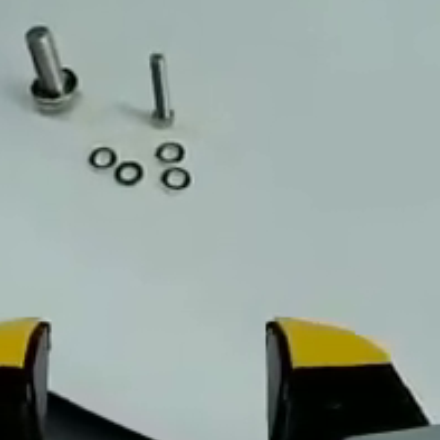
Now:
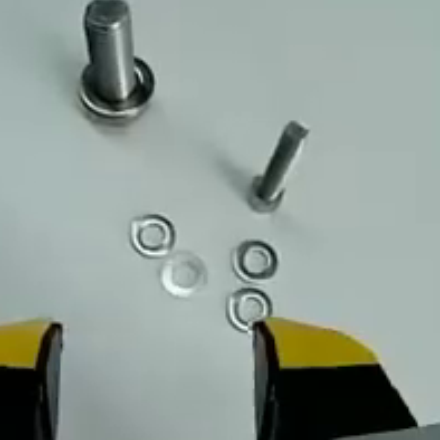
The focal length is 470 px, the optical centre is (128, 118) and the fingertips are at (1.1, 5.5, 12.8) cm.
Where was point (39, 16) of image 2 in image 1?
out of view
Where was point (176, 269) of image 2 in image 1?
[121, 173]
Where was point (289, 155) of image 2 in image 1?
[159, 74]
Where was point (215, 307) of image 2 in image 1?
[152, 186]
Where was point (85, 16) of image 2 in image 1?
[27, 40]
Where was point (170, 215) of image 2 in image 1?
[109, 145]
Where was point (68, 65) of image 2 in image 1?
[17, 86]
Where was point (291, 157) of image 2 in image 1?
[161, 75]
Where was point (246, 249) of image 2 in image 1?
[162, 148]
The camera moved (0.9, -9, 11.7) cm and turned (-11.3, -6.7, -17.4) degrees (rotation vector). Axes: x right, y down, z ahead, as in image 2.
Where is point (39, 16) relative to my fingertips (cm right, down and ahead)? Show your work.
Match in image 1: out of view, so can't triangulate
Depth ≈ 28.1 cm
Right of the camera ≈ -5.5 cm
Down from the camera ≈ -6.3 cm
From the fingertips = (right, down, depth) - fingertips = (-5.5, -6.3, 28.1) - (1.1, 5.5, 12.8) = (-6.6, -11.8, 15.3) cm
Would the fingertips close on that exact spot? no
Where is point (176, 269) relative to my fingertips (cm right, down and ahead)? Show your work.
Match in image 1: (121, 173)
Lens distortion: small
Corrected for the turn = (121, 173) rotated by (11.3, 6.7, 17.4) degrees = (173, 85)
Shift in y = 85 - 269 = -184 px
Pixels from centre = 85 - 118 = -33 px
Depth = (focal length · move down - pixels from centre · move ahead) / shift = (470 · (-9) - (-33) · 11.7) / (-184) = (-4230 - (-386.1)) / (-184) = -3843.9 / (-184) = 20.9 cm
Right of the camera ≈ 2.2 cm
Down from the camera ≈ 7.0 cm
From the fingertips = (right, down, depth) - fingertips = (2.2, 7.0, 20.9) - (1.1, 5.5, 12.8) = (1.1, 1.5, 8.1) cm
Would the fingertips close on that exact spot? no
